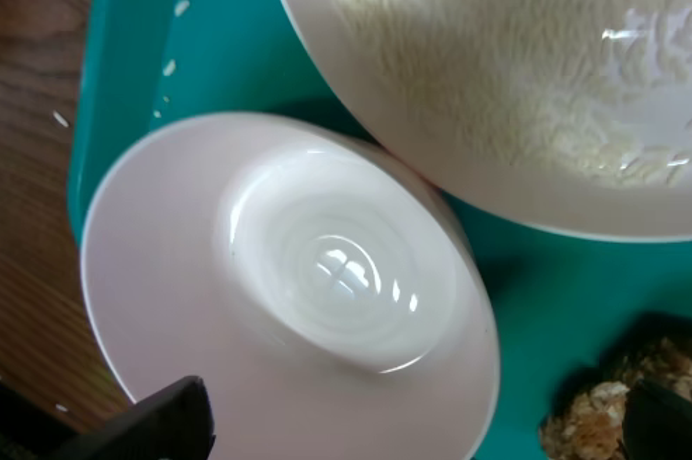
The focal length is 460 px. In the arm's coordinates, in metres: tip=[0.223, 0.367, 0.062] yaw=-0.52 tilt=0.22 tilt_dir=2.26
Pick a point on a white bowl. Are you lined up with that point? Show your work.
White bowl: pixel (281, 275)
Going straight down, the gripper lands at: (452, 282)
Offset right in the image ≈ -0.062 m
Offset up in the image ≈ -0.006 m
Image right, in the arm's axes = (cos(yaw), sin(yaw)) = (cos(-0.52), sin(-0.52)) = (0.868, -0.497)
Image up, in the arm's axes = (-sin(yaw), cos(yaw)) = (0.497, 0.868)
Move = offset right · image right + offset up · image up = -0.062 · (0.868, -0.497) + (-0.006) · (0.497, 0.868) = (-0.057, 0.026) m
Goal = tip + move = (0.223, 0.367) + (-0.057, 0.026) = (0.166, 0.393) m
Length of the move = √((-0.057)² + 0.026²) = 0.063 m
Lined up (within 0.02 m)? 0.063 ≥ 0.02, so no
